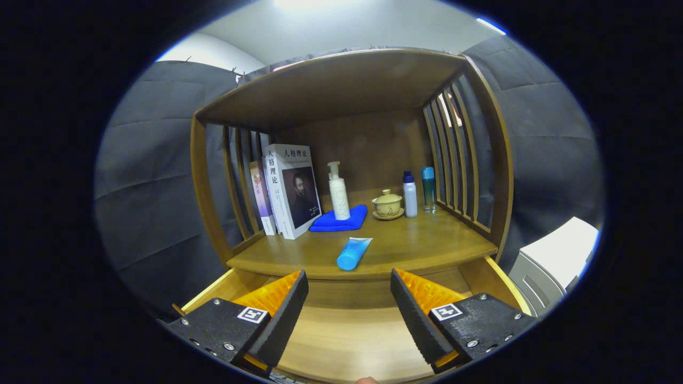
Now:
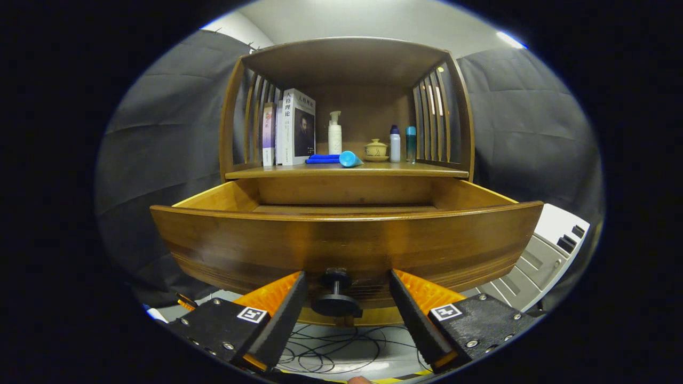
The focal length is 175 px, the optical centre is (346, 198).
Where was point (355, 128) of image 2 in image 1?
[361, 171]
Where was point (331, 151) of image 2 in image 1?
[336, 213]
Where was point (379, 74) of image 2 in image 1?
[377, 100]
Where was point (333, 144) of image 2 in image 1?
[338, 204]
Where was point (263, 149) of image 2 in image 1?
[261, 218]
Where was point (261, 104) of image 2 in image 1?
[245, 164]
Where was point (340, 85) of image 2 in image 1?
[334, 119]
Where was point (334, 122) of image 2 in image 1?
[334, 176]
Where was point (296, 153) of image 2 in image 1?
[297, 224]
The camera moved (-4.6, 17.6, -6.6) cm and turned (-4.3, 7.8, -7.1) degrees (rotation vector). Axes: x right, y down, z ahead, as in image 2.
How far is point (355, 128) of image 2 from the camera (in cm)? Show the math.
Same point in image 1: (361, 171)
Lens distortion: too large to triangulate
Depth by eye: about 63.8 cm
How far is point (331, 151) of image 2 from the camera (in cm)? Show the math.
Same point in image 1: (336, 213)
Lens distortion: too large to triangulate
Depth by eye: about 56.2 cm
